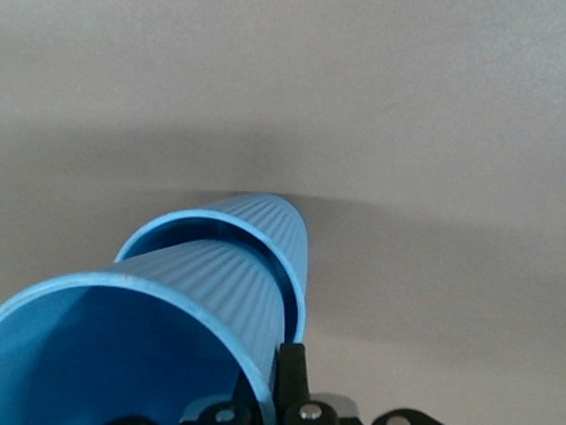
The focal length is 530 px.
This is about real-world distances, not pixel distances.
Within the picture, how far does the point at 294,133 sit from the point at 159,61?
0.294ft

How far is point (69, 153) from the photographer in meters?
0.329

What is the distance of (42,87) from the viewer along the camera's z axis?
0.322m

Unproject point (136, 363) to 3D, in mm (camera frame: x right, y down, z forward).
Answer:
(-57, 58, 210)

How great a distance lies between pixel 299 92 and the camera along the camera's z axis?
29.3cm

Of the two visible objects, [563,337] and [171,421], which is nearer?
[171,421]

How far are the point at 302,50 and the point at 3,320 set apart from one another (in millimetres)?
205

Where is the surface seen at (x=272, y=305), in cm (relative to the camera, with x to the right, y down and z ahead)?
(-0.3, 3.2, 18.6)

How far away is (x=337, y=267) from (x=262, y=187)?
0.214ft

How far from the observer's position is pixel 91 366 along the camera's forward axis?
0.624 ft

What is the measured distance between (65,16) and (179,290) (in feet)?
0.798

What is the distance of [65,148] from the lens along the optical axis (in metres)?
0.328

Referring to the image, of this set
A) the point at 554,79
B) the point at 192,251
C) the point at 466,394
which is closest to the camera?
the point at 192,251

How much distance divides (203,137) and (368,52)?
10.7 centimetres

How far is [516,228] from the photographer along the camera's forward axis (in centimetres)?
28.7

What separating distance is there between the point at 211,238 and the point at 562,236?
0.191m

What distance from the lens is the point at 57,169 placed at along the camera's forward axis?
33.3cm

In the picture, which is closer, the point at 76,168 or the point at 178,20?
the point at 178,20

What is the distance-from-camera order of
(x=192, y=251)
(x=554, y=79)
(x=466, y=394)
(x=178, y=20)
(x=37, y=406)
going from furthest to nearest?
(x=466, y=394) > (x=178, y=20) > (x=554, y=79) > (x=192, y=251) > (x=37, y=406)

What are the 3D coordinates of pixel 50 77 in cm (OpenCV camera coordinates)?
(-14.0, -8.2, 31.9)

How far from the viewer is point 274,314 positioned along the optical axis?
17.8 centimetres

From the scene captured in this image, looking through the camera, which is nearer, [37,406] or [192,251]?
[37,406]

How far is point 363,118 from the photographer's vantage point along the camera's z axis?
28.9cm
